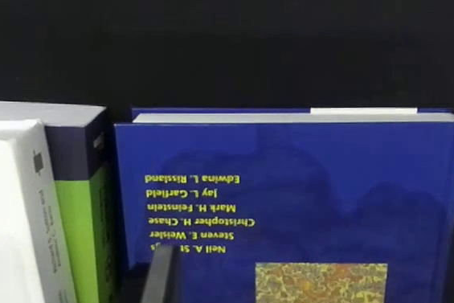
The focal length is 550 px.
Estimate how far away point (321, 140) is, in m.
0.283
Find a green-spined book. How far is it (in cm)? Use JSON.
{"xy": [76, 124], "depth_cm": 28.7}
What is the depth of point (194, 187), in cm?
29.8
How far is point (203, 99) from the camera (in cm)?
31.5
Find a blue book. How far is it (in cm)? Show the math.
Pixel: (301, 200)
Edge pixels: (127, 252), (447, 252)
Span in pixels = 447 - 127 = 320 px
Physical span: about 18.1 cm
Distance from the camera = focal length * physical span / span in pixels = 550 * 18.1 / 320 = 31.1 cm
